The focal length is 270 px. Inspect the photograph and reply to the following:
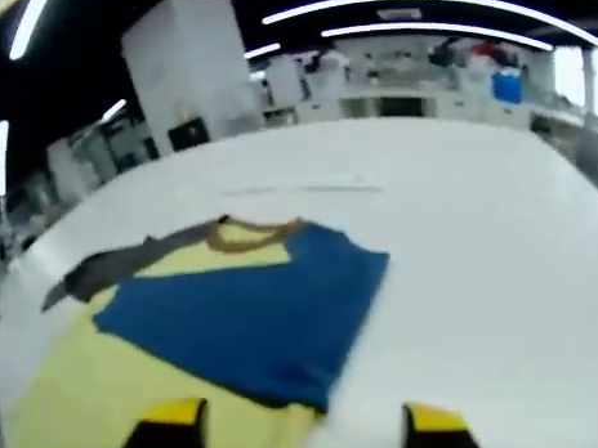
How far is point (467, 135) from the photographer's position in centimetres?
55.9

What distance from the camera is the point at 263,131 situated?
1070 millimetres

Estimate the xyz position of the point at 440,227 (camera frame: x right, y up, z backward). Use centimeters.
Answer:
(14.9, 0.2, -26.1)

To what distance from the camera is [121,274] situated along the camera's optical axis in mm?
327

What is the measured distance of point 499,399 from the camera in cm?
10.1

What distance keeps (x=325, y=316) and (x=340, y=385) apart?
0.054 m

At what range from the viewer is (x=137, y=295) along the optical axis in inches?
10.68

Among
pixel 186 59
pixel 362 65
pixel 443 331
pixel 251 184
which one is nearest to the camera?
pixel 443 331

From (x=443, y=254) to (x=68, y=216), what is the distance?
1.674 m

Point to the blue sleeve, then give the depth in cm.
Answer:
[248,305], 21.7 cm

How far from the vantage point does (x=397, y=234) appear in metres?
0.265

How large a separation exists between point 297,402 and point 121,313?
233mm

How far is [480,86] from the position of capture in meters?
1.636

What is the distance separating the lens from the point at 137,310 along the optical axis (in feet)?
0.806

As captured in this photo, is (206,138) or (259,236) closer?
(259,236)

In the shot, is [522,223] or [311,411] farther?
[522,223]

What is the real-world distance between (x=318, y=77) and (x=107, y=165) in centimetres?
499.0

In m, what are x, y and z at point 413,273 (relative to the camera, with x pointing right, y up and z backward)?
(0.097, -0.039, -0.212)
